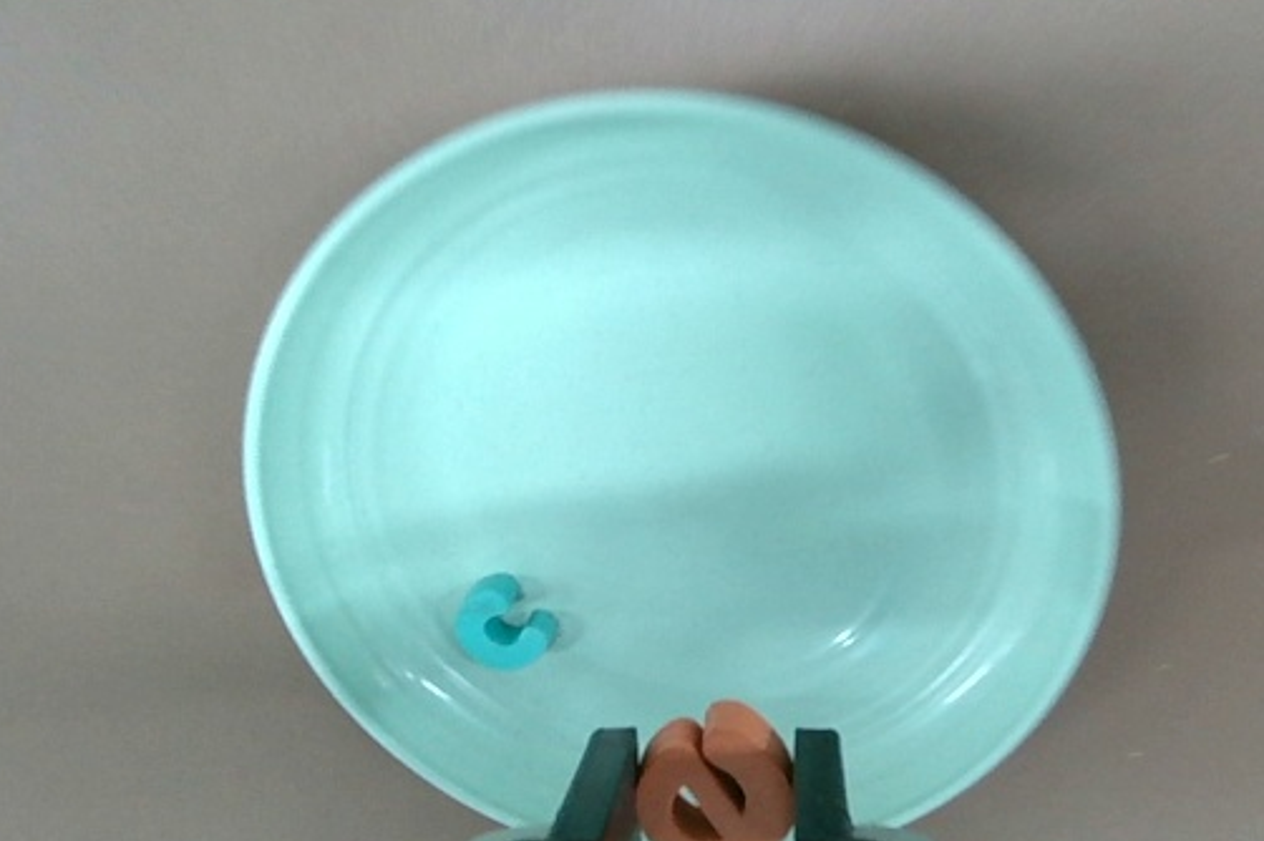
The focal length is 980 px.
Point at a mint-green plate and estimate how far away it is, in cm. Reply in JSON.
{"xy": [683, 361], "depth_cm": 22.7}
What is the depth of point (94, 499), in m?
0.25
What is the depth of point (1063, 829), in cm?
28.3
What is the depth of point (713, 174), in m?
0.20
